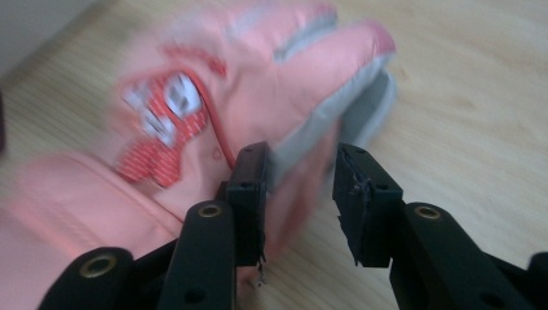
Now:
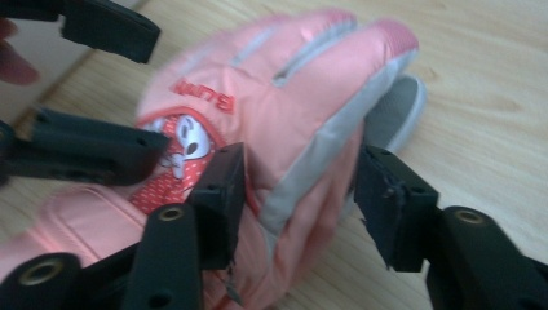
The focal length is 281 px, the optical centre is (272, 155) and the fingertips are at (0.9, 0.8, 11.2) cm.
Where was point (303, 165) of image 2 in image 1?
[296, 139]
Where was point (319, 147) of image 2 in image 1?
[312, 125]
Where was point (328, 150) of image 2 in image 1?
[319, 129]
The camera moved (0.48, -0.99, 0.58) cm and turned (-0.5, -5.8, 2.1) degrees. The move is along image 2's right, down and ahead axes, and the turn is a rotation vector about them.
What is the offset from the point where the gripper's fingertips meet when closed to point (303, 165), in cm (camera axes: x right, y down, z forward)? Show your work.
Same point in image 1: (296, 139)
Lens distortion: small
Without the rotation = (296, 139) rotated by (0.5, 5.8, -2.1) degrees = (324, 135)
Parallax in y = 135 − 165 = -30 px
Pixels from centre = 135 − 155 = -20 px
Depth = (focal length × move down − pixels from centre × move ahead) ÷ parallax = (281 × (-0.99) − (-20) × 0.58) ÷ (-30) = (-278.19 − (-11.6)) ÷ (-30) = -266.59 ÷ (-30) = 8.9 cm
Right of the camera = (x − centre x) × depth ÷ focal length = (303 − 272) × 8.9 ÷ 281 = 1.0 cm
Down from the camera = (y − centre y) × depth ÷ focal length = (165 − 155) × 8.9 ÷ 281 = 0.3 cm
From the fingertips = (right, down, depth) − fingertips = (1.0, 0.3, 8.9) − (0.9, 0.8, 11.2) = (0.1, -0.5, -2.3) cm
Would closing now pinch that exact spot? maybe
